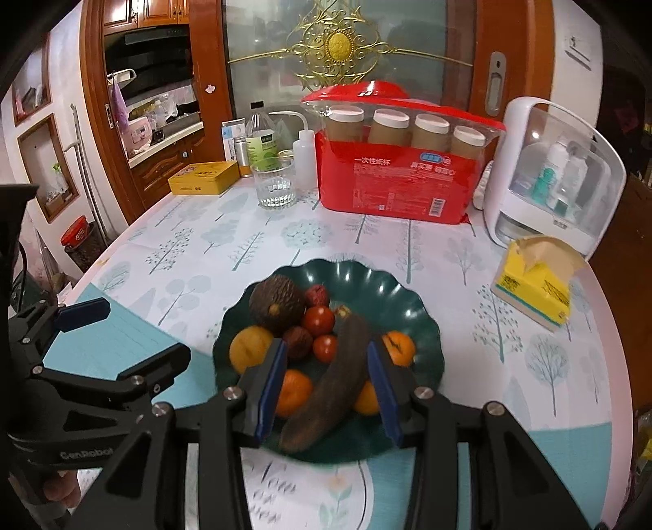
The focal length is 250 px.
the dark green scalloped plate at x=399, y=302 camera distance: 28.7 cm
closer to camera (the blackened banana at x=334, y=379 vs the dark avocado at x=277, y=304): the blackened banana
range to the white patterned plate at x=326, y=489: 16.6 cm
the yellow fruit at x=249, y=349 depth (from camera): 20.9 cm
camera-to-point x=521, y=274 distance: 27.0 cm
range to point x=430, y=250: 37.6 cm
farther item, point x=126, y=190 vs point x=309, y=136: point x=126, y=190
